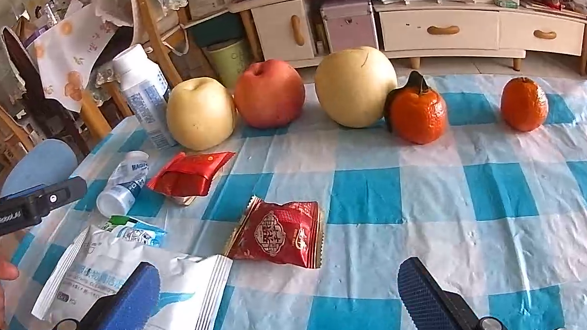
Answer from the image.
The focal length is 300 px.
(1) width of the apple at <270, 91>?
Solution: 74 millimetres.
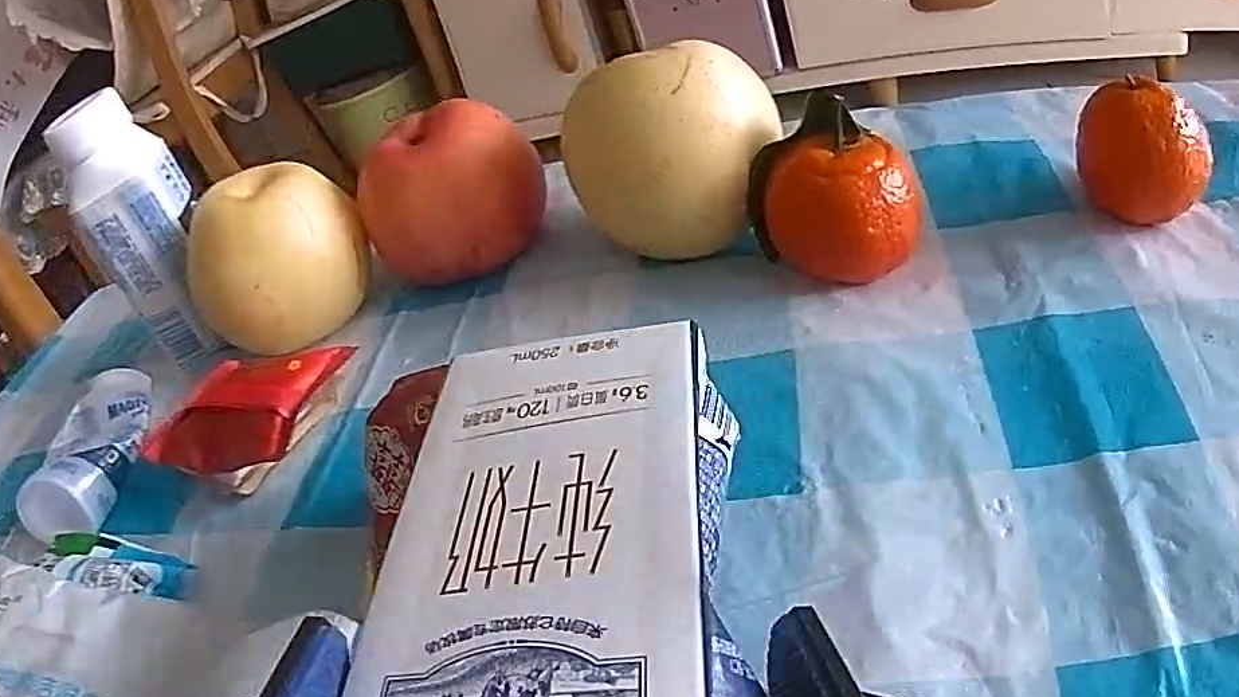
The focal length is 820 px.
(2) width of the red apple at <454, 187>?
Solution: 74 millimetres.
